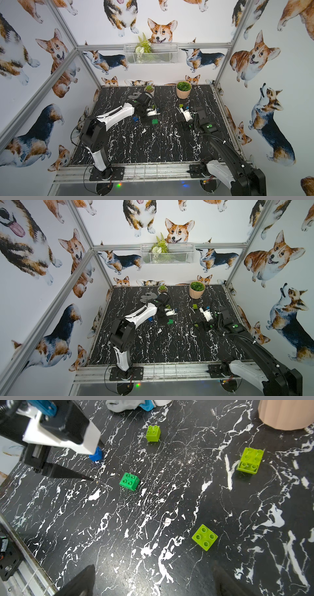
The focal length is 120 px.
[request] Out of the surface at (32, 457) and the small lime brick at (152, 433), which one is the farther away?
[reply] The small lime brick at (152, 433).
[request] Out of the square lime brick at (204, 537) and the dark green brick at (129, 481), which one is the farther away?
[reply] The dark green brick.
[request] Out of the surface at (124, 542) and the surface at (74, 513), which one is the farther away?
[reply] The surface at (74, 513).
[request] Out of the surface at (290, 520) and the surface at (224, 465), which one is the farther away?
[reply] The surface at (224, 465).
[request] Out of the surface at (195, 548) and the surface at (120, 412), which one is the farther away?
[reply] The surface at (120, 412).
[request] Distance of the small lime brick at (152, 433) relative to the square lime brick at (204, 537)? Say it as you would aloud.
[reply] Twenty-seven centimetres.
